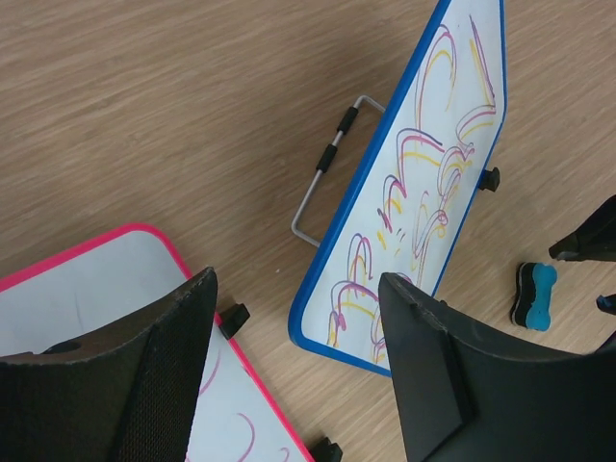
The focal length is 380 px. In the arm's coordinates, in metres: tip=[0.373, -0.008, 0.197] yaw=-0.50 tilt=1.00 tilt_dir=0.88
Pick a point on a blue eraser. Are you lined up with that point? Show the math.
Blue eraser: at (535, 278)
Where the gripper would land, going straight down: (241, 274)
Gap right in the picture ≈ 0.312 m
Gap up in the picture ≈ -0.005 m
Picture right, in the arm's axes = (cos(yaw), sin(yaw)) = (cos(-0.50), sin(-0.50)) = (0.878, -0.479)
Picture up, in the arm's axes = (-sin(yaw), cos(yaw)) = (0.479, 0.878)
Move = gap right × picture right + gap up × picture up = 0.312 × (0.878, -0.479) + (-0.005) × (0.479, 0.878) = (0.272, -0.154) m
New position = tip + move = (0.373, -0.008) + (0.272, -0.154) = (0.645, -0.162) m
Distance to move = √(0.272² + (-0.154)²) = 0.313 m
Lined up (within 0.02 m)? 0.313 ≥ 0.02, so no
